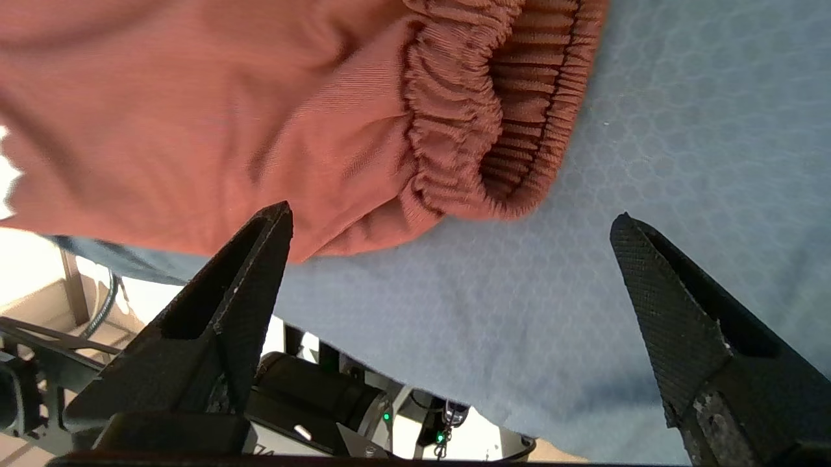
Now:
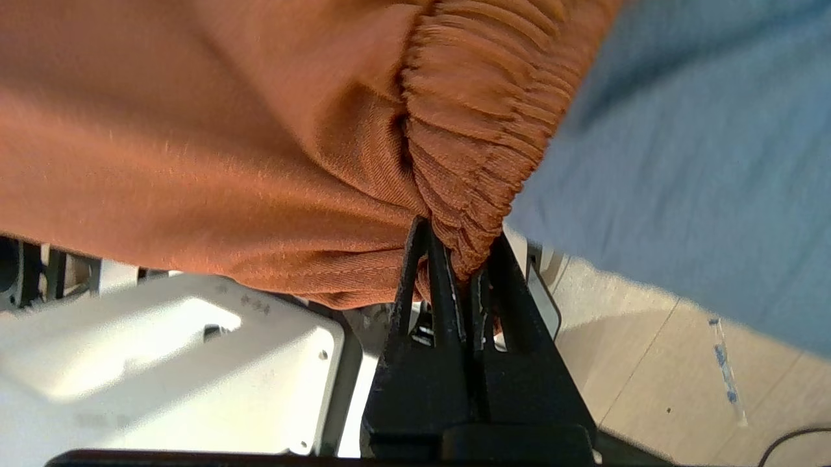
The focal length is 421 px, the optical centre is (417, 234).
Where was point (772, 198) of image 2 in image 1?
out of view
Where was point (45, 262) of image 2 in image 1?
[44, 391]
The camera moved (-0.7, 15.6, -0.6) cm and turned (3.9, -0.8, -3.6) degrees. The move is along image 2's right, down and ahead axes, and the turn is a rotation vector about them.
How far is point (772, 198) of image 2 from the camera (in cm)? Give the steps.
Match in image 1: out of view, so can't triangulate
Depth by eye ≈ 18.3 cm
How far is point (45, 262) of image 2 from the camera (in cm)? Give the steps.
Match in image 1: (44, 391)
Lens distortion: small
With the camera's turn undone = (44, 391) rotated by (-3.9, 0.8, 3.6) degrees = (35, 398)
Shift in y = 398 − 262 = 136 px
Pixels from centre = 398 − 234 = 164 px
Depth = (focal length × move down − pixels from centre × move ahead) ÷ shift = (421 × 15.6 − 164 × (-0.6)) ÷ 136 = (6567.6 − (-98.4)) ÷ 136 = 6666 ÷ 136 = 49.0 cm
